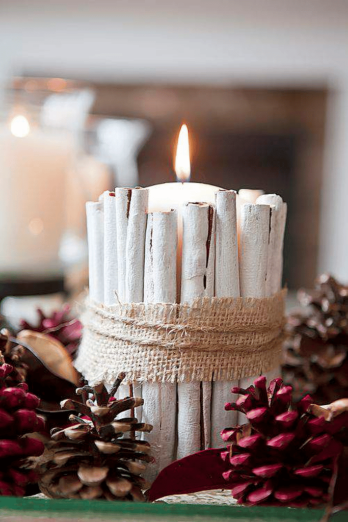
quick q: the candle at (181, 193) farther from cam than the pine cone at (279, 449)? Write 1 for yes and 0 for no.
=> 1
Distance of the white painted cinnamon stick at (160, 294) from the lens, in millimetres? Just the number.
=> 351
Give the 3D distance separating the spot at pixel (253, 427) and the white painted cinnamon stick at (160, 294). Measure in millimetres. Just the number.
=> 64
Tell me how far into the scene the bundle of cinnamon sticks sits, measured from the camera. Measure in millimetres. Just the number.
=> 350
